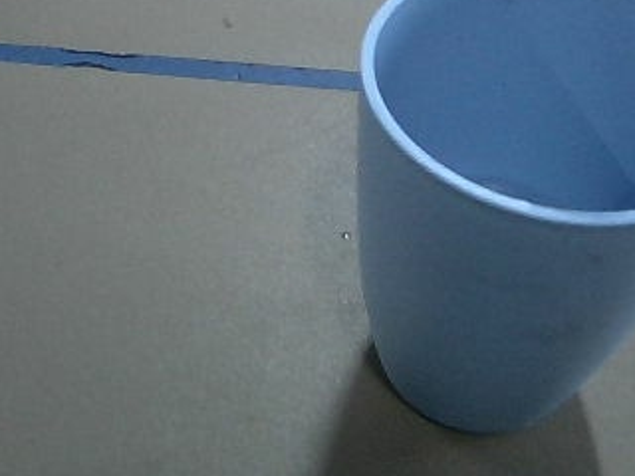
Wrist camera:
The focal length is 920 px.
Q1. From the viewpoint of this shot, is the point at (465, 365) under 400 millimetres away?
A1. yes

Q2. Is the point at (137, 233) more in the foreground than the point at (598, 98)?
A2. no

Q3. Is the point at (207, 80) nearer the camera than the point at (336, 465), or is it the reverse?
A3. the point at (336, 465)

Q4. What's the camera's distance to the point at (324, 272)? A rough figure will do.
A4. 280 millimetres

Q5. Give me the depth of the point at (36, 405). A rough figure will do.
A5. 249 millimetres

Q6. Find the distance between the point at (207, 80) and the point at (598, 98). A rough figure will do.
A6. 155 millimetres

Q7. I want to know how far the point at (336, 465) is from the point at (137, 233). A rough figure will do.
A7. 96 millimetres

Q8. What's the spatial distance between the point at (36, 405) and the point at (324, 272)? A rough figure will do.
A8. 90 millimetres

